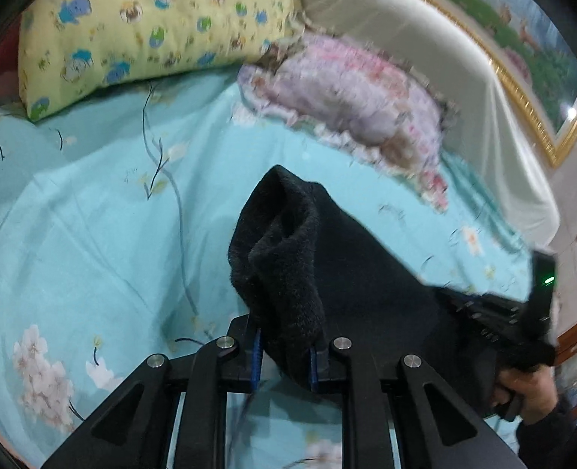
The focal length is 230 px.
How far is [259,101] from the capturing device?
30.6cm

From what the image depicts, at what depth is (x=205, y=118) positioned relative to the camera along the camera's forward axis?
21.1 centimetres

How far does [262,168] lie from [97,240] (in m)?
0.174

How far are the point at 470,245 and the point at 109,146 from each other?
631 mm

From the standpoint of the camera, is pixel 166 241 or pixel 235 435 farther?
pixel 166 241

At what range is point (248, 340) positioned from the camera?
8.2 cm

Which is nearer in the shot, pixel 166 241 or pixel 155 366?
pixel 155 366

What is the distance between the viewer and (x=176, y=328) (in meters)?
0.120

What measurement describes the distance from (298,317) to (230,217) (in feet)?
0.409

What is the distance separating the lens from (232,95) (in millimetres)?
262

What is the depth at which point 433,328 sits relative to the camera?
18.9 centimetres

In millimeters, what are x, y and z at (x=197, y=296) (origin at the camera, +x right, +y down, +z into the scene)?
(-60, 40, 139)

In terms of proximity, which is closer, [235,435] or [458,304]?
[235,435]

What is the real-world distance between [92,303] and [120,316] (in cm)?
2.2

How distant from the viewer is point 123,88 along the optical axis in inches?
7.45

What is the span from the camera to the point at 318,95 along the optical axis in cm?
32.3

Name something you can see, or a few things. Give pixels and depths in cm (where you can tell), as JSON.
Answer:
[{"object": "turquoise flowered bedsheet", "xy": [101, 219], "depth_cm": 12.4}, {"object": "white headboard", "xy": [476, 99]}, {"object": "yellow patterned pillow", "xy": [137, 36]}]

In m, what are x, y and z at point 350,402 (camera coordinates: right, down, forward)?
(0.018, 0.046, 0.050)
